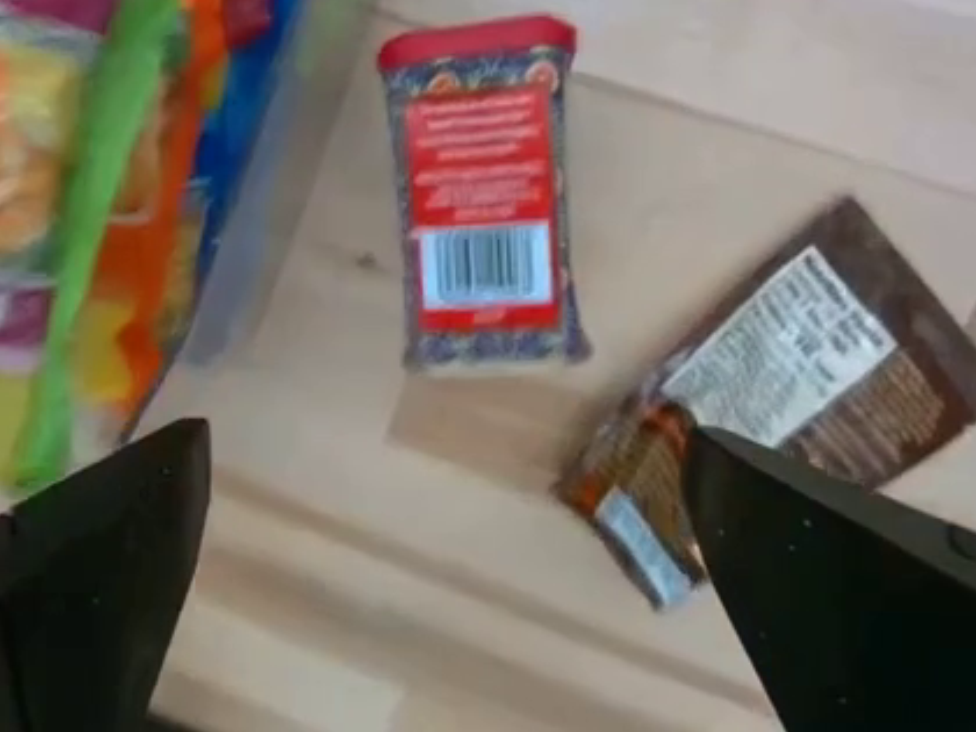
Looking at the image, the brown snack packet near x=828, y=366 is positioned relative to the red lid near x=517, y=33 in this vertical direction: down.
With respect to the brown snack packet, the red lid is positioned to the left in the frame.
